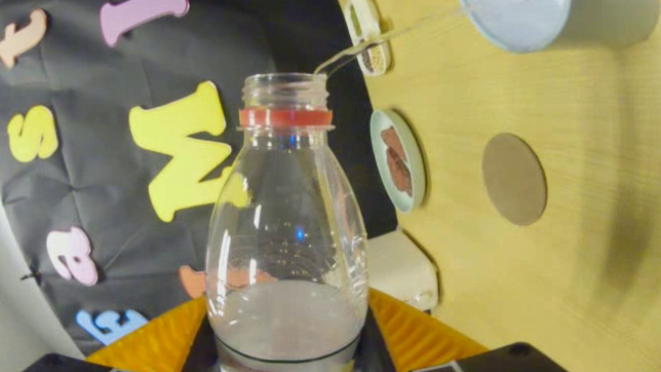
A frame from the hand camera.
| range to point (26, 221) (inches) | 33 |
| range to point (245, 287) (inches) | 4 |
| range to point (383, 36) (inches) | 19 |
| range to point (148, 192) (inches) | 32 |
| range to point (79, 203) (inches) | 32 |
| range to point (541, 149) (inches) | 10 |
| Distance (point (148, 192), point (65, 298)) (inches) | 27 |
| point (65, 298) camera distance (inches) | 36 |
